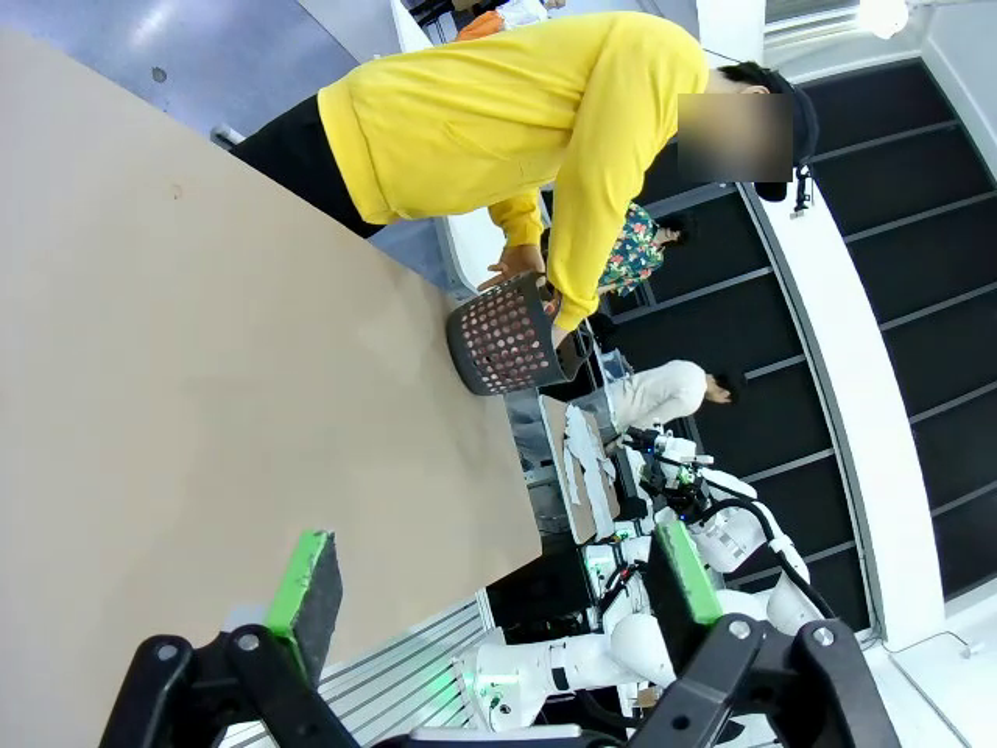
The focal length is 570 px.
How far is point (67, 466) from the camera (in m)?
0.316
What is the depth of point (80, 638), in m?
0.278
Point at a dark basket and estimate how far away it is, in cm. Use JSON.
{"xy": [500, 342], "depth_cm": 104.9}
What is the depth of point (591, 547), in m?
2.136
